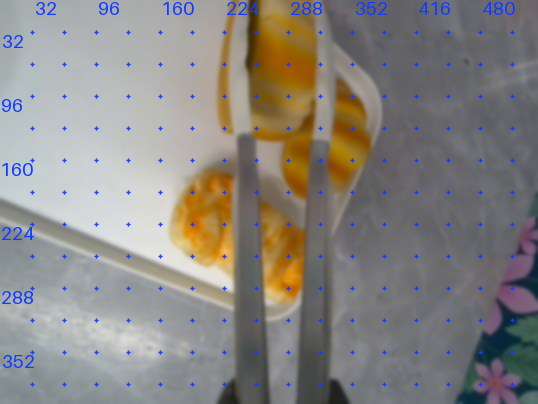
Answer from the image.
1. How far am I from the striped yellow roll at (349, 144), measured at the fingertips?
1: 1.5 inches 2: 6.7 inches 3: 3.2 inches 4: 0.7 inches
2: 6.7 inches
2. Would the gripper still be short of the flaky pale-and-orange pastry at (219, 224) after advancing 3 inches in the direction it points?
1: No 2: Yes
2: Yes
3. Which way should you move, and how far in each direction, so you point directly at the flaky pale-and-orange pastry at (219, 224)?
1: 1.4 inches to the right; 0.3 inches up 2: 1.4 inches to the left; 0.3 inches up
2: 1.4 inches to the left; 0.3 inches up
